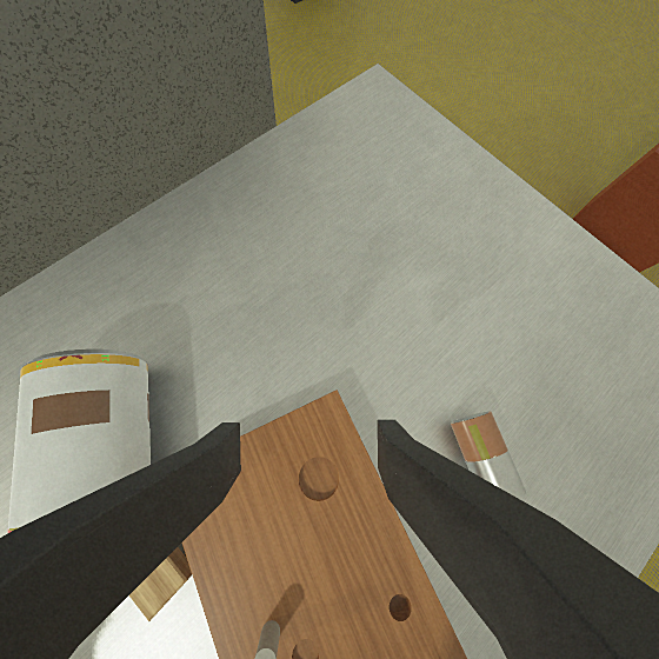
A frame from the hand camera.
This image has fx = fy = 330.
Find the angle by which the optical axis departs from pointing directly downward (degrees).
Approx. 18 degrees

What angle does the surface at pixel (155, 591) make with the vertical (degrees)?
Approx. 90 degrees

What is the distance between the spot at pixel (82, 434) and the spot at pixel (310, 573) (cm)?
Approx. 16.8cm

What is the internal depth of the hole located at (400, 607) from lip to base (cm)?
Approx. 1.2cm

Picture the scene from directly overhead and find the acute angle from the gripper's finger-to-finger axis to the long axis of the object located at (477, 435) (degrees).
Approx. 74 degrees

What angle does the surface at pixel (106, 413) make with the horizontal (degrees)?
Approx. 45 degrees

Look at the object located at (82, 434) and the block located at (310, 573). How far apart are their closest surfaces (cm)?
Approx. 0.7cm

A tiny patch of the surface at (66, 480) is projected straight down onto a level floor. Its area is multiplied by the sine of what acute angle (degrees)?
Approx. 75 degrees

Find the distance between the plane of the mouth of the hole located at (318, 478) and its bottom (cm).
Approx. 0.6cm

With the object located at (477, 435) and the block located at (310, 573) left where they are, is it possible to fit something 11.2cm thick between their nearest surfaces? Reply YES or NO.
NO

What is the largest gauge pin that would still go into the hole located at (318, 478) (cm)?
Approx. 2.9cm

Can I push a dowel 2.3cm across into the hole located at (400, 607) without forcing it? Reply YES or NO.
NO

